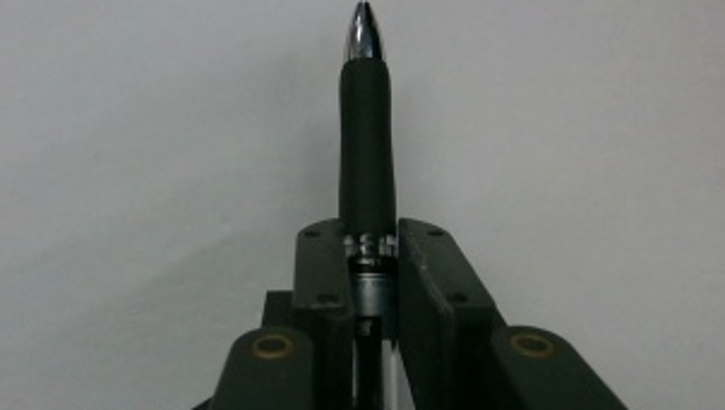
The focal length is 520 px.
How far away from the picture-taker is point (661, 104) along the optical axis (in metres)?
0.151

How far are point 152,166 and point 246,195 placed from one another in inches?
1.03

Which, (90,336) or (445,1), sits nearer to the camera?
(90,336)

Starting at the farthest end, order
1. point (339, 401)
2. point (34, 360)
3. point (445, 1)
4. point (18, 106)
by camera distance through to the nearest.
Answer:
point (445, 1), point (18, 106), point (34, 360), point (339, 401)

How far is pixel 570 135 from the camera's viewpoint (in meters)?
0.145

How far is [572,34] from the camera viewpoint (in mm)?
158

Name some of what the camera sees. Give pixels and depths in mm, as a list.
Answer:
- pen [366,142]: 94 mm

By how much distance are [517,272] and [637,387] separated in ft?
0.120

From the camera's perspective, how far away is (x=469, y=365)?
0.071 m

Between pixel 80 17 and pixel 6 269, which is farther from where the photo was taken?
pixel 80 17

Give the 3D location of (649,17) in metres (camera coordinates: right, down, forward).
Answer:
(0.084, -0.055, 0.162)

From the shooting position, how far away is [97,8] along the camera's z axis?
0.150m

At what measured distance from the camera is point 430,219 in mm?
133

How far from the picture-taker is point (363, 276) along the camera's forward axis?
0.090 m

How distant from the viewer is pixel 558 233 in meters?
0.134

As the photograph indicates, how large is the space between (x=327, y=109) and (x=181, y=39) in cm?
4.8

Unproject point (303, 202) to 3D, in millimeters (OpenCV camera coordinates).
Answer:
(-15, 0, 132)

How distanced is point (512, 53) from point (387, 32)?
0.119ft
